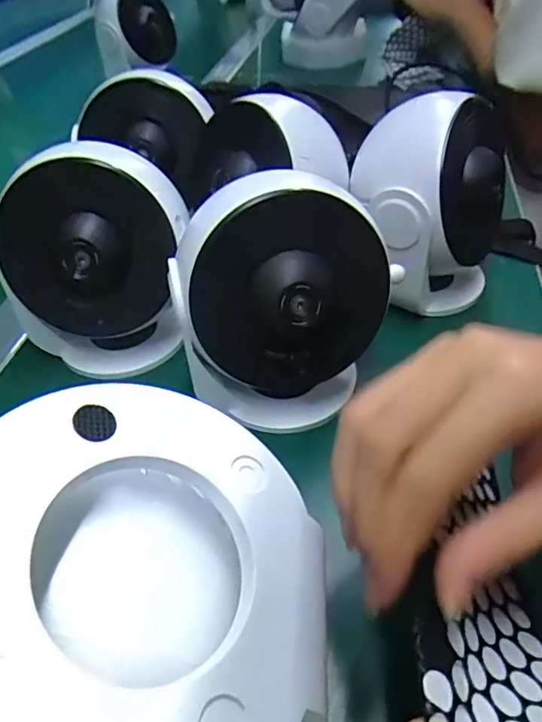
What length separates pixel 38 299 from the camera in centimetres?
29.5

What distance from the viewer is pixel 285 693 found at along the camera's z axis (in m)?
0.106

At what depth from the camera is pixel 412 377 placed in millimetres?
167

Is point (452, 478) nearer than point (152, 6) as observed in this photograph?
Yes

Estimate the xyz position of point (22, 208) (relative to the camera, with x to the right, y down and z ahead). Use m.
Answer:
(-0.130, -0.079, 0.274)

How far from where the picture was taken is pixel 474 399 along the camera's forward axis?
146 mm

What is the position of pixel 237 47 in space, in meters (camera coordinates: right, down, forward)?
(-0.087, -0.813, 1.362)

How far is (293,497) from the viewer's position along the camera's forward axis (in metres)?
0.138

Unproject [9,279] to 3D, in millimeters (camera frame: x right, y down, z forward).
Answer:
(-144, -45, 290)

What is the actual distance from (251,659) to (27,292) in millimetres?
249

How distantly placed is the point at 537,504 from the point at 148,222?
22.4cm

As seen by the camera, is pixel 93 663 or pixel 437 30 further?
pixel 437 30

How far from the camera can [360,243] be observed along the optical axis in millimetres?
246

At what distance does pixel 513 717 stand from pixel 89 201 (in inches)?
10.81

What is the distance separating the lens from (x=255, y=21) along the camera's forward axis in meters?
1.227

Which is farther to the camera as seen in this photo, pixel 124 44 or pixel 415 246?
pixel 124 44

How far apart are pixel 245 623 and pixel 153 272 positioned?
0.712 feet

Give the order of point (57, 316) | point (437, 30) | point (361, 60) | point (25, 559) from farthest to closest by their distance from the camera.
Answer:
point (361, 60)
point (437, 30)
point (57, 316)
point (25, 559)

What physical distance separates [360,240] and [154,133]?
0.648 feet

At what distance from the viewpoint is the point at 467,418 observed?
0.145 metres

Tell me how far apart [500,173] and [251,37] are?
3.941ft

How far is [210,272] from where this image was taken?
0.780 feet

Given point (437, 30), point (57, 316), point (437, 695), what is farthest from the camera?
point (437, 30)
